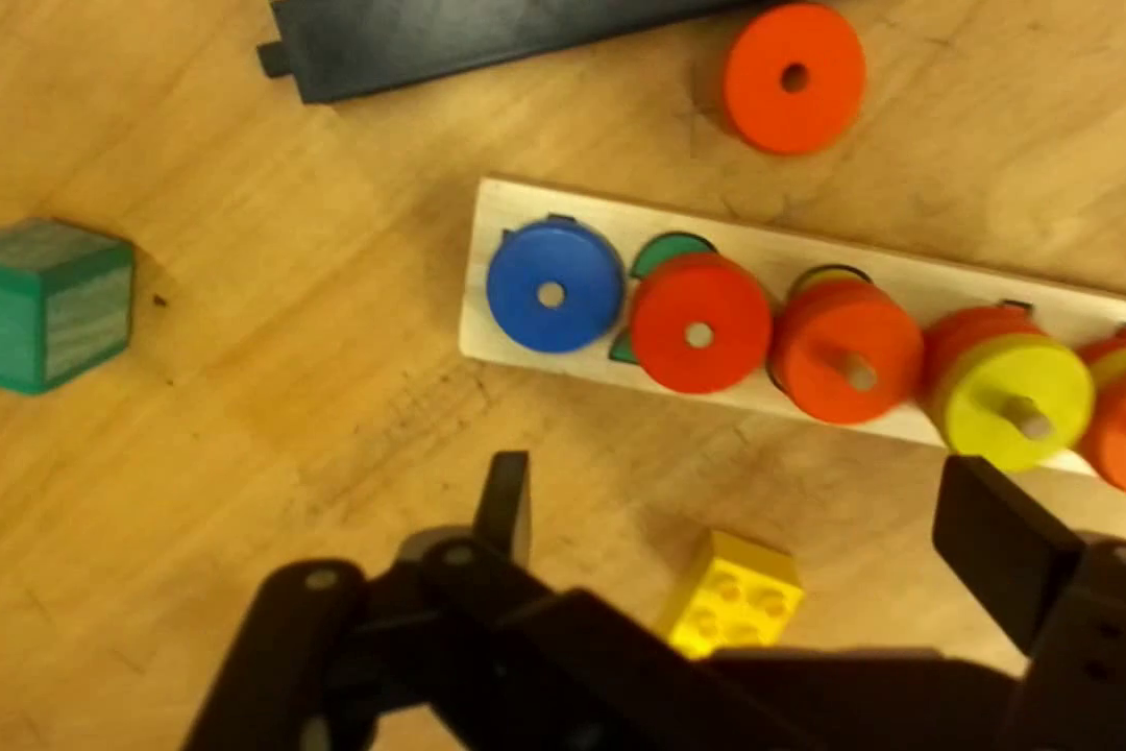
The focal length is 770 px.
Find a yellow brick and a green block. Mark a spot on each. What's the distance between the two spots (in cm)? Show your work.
Yellow brick: pixel (740, 606), depth ≈ 25.3 cm
Green block: pixel (34, 308), depth ≈ 19.8 cm
Gap in the image plane ≈ 21.5 cm
Depth gap = 25.3 - 19.8 = 5.5 cm
Distance = √(gap in the image plane² + depth gap²) = √(21.5² + 5.5²) = 22.2 cm
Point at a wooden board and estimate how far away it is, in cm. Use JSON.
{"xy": [913, 284], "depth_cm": 21.6}
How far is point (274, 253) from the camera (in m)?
0.232
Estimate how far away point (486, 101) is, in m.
0.212
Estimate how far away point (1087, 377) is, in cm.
18.8
